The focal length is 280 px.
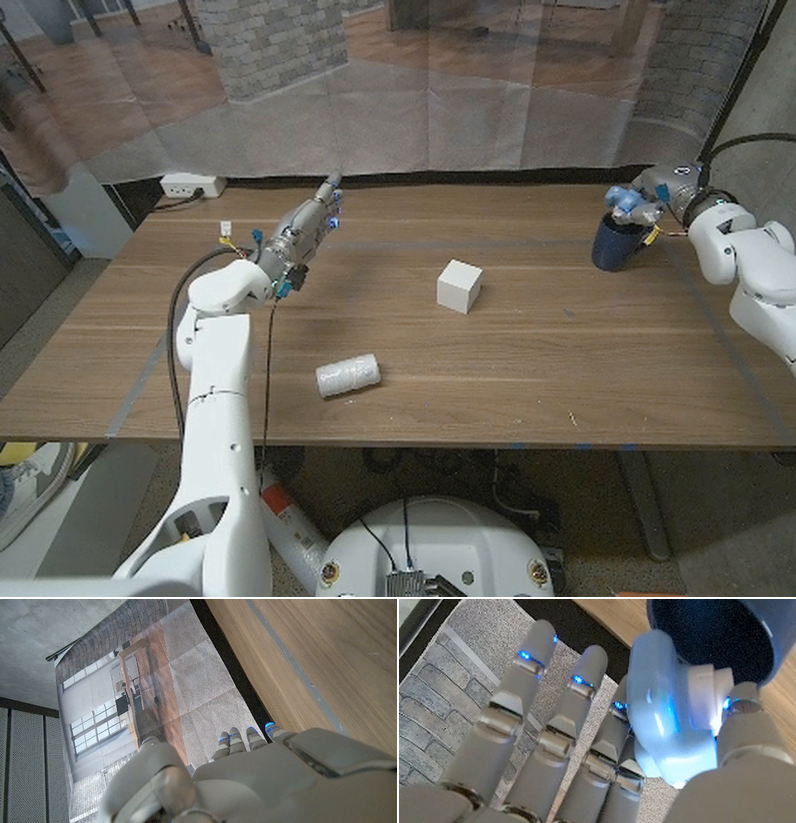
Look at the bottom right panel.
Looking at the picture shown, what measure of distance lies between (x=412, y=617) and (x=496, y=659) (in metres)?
0.150

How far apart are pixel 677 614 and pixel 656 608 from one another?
21 mm

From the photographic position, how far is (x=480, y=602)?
1.257ft

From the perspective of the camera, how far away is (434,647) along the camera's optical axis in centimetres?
37.1

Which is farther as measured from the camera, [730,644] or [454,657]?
[454,657]

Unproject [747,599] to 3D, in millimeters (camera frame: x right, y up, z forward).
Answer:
(66, 44, 126)

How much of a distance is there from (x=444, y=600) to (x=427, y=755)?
0.728ft

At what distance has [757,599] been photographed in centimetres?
12.7

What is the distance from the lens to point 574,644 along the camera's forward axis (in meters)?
0.480

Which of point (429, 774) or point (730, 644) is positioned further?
point (429, 774)

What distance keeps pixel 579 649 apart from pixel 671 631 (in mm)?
301

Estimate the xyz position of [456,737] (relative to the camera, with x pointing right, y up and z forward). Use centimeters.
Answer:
(-20.1, -3.8, 41.7)

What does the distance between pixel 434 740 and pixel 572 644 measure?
0.797 ft

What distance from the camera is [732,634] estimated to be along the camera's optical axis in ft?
0.619

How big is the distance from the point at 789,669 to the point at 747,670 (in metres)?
0.156

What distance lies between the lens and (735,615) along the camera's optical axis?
0.613 feet

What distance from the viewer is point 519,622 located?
1.416 ft

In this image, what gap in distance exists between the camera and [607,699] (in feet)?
1.402

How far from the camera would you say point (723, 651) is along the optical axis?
0.628 feet

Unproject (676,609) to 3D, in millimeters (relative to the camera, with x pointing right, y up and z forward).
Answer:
(52, 59, 190)
